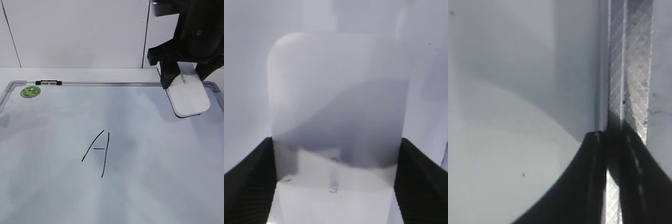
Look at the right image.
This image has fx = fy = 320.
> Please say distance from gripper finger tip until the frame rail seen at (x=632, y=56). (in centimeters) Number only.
4.2
